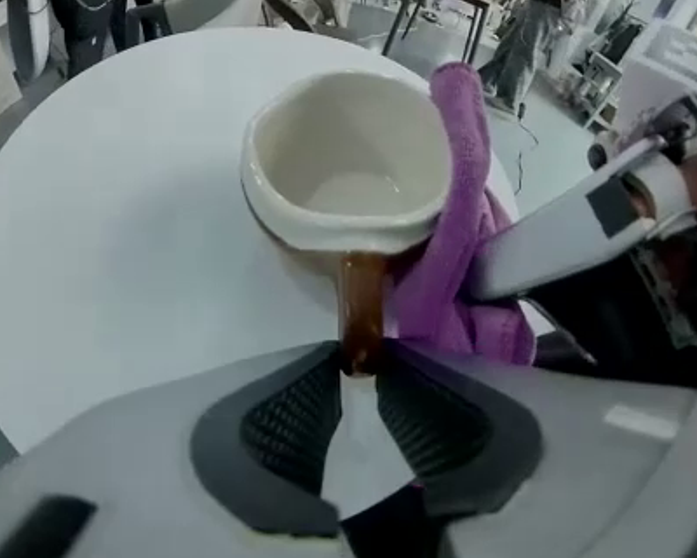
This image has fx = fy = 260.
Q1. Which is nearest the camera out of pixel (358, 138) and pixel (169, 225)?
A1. pixel (358, 138)

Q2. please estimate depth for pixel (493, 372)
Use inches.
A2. 2.9

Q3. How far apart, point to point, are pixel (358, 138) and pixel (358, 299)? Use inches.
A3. 3.5

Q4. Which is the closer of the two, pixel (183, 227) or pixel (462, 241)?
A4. pixel (462, 241)

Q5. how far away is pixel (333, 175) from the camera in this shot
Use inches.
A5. 5.6

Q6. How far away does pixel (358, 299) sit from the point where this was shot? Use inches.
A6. 4.3

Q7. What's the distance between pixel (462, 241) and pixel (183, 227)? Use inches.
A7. 7.1

